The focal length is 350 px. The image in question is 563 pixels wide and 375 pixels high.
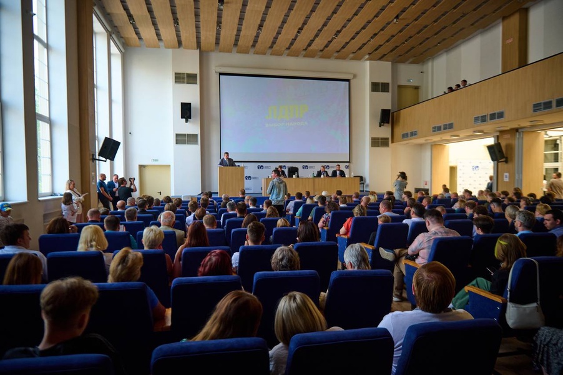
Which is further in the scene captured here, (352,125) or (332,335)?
(352,125)

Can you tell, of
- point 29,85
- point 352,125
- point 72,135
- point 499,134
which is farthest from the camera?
point 352,125

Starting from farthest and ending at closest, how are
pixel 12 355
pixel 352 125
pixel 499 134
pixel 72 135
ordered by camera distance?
pixel 352 125 > pixel 499 134 > pixel 72 135 > pixel 12 355

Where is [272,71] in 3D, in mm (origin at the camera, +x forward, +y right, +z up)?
(14961, -387, 4956)

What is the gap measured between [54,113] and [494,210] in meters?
9.19

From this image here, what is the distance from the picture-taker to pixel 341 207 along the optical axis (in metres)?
6.76

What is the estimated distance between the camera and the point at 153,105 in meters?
14.2

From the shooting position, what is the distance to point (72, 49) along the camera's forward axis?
834cm

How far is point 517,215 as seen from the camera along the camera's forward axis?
385cm

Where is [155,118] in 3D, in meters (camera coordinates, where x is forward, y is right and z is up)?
(14.21, -5.11, 2.80)

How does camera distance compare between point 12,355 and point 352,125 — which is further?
point 352,125

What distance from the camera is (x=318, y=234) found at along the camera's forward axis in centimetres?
379

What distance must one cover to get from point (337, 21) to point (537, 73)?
6.17 meters

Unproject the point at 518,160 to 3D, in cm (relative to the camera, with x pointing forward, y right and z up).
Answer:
(1128, 767, 86)

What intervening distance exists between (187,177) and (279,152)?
3.95m

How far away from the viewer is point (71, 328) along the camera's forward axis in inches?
54.4

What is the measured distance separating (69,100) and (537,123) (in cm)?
1268

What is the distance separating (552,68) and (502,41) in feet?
12.8

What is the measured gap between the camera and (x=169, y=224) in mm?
4402

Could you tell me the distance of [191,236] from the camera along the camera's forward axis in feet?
11.1

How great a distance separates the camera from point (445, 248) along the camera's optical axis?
343cm

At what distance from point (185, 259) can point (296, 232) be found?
1.54 metres

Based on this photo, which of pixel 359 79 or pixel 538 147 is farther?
pixel 359 79
